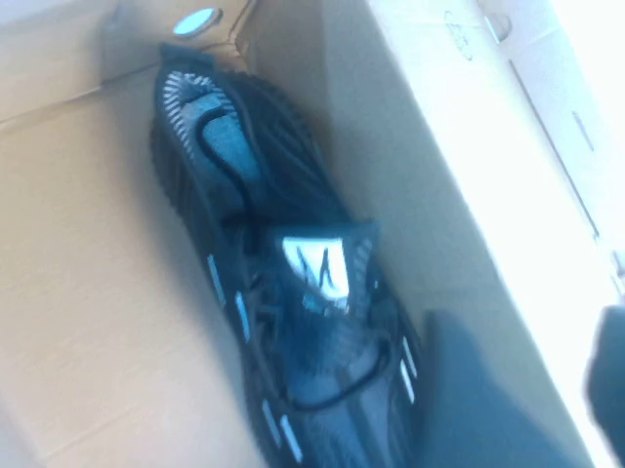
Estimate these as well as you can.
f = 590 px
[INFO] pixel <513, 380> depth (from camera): 8.7 cm
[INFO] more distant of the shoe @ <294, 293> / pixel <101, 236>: pixel <101, 236>
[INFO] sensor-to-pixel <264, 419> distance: 31.1 cm
